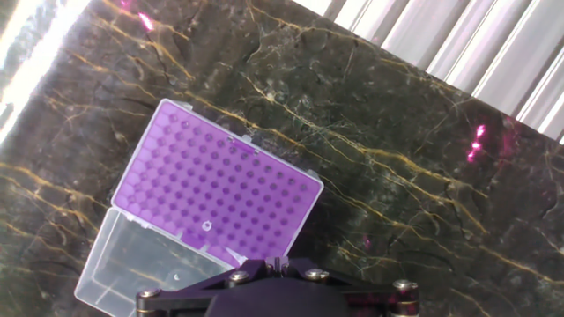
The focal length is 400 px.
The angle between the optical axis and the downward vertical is 6 deg.
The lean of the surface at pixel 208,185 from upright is 90 deg.
